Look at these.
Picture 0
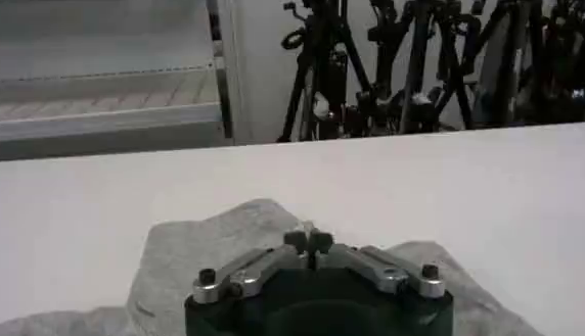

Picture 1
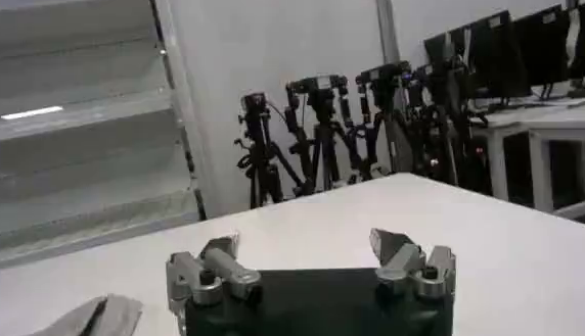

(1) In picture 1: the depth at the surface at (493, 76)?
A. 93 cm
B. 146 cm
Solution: B. 146 cm
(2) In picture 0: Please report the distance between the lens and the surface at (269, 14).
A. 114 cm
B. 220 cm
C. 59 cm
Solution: A. 114 cm
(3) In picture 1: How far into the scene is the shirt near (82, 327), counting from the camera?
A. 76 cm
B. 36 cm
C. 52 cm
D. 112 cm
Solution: B. 36 cm
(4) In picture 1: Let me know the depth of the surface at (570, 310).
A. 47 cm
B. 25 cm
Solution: B. 25 cm
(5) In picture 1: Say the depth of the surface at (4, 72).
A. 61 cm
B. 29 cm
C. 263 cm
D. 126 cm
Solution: D. 126 cm
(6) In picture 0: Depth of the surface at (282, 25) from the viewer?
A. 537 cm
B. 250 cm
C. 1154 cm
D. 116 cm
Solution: D. 116 cm
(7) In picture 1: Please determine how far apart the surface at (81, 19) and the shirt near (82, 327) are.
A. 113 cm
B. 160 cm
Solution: A. 113 cm
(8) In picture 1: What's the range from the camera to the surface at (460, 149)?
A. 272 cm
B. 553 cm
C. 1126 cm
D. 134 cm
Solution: D. 134 cm
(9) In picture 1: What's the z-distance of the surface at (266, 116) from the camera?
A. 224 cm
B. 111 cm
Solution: B. 111 cm
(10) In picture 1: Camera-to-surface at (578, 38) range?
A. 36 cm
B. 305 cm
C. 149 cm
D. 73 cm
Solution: C. 149 cm
